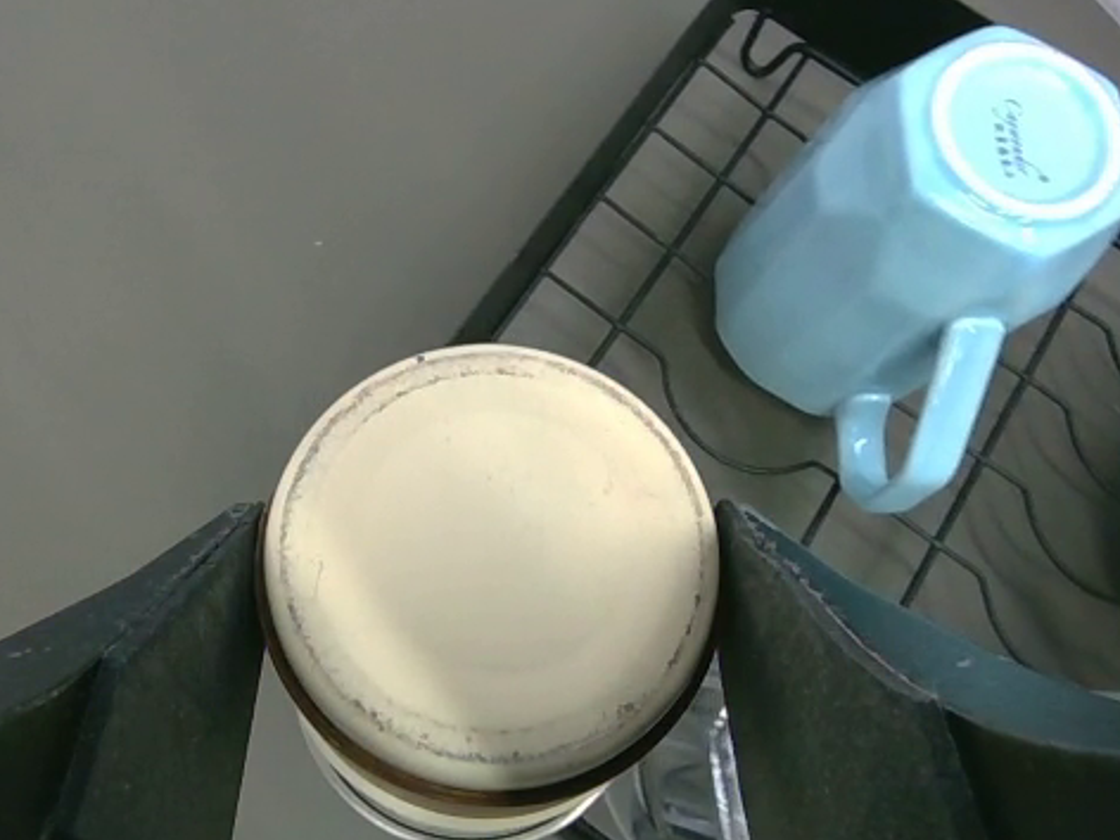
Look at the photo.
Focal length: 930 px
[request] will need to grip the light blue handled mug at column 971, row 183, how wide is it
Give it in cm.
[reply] The true width of the light blue handled mug at column 971, row 183 is 7.3 centimetres.
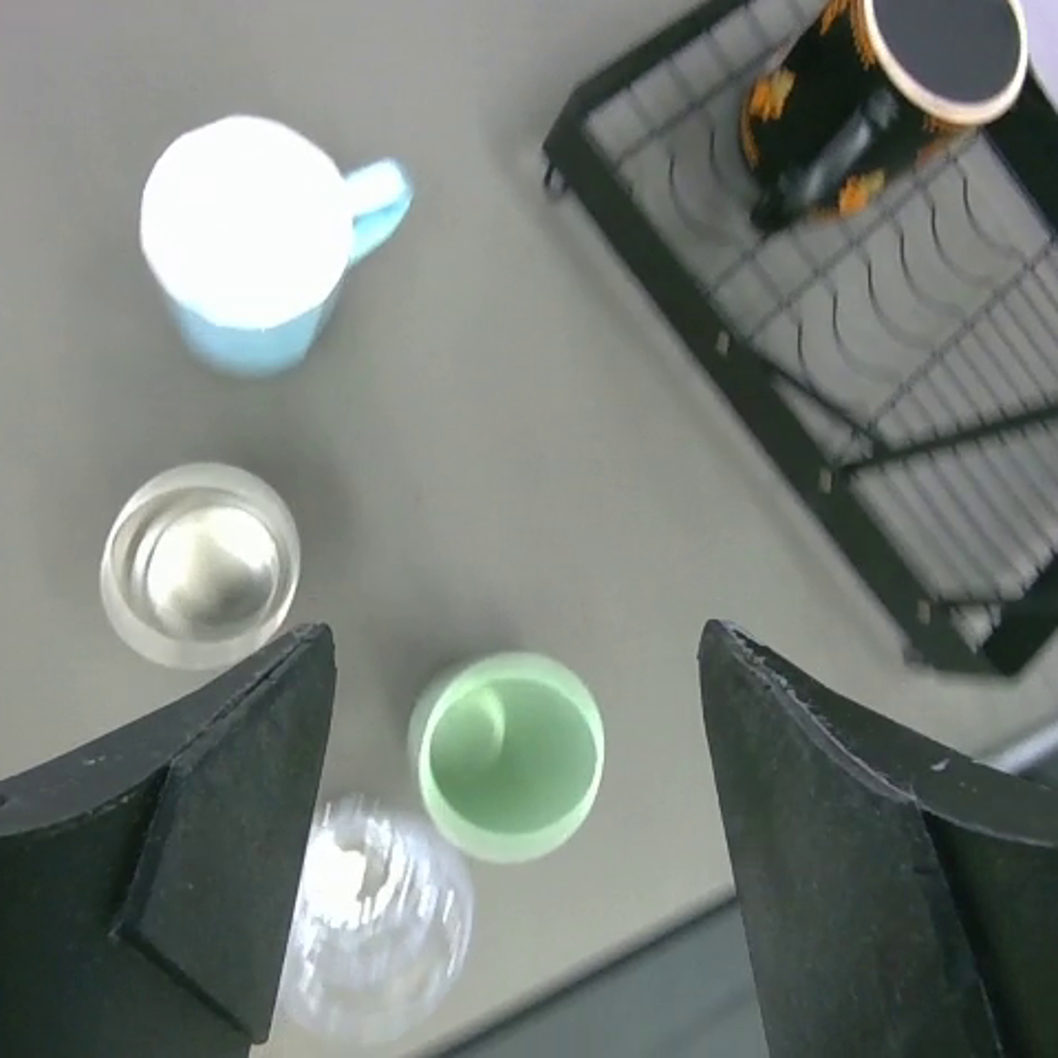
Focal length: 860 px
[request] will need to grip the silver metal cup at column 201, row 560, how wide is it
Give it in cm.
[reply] The true width of the silver metal cup at column 201, row 560 is 7.8 centimetres.
